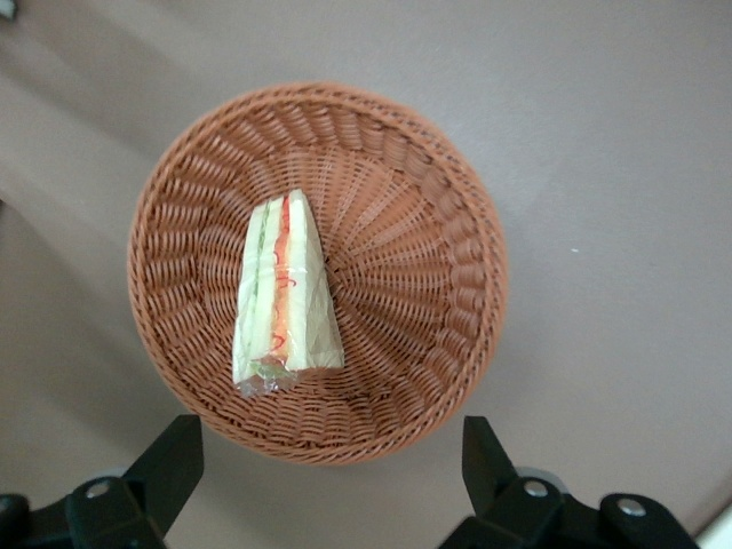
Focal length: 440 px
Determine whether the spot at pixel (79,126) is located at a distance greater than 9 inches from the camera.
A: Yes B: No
A

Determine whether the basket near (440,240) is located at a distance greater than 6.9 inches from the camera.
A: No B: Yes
B

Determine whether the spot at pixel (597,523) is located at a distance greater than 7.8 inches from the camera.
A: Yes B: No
B

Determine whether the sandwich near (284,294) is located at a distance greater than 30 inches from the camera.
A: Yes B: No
B

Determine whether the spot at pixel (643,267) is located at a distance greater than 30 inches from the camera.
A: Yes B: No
B

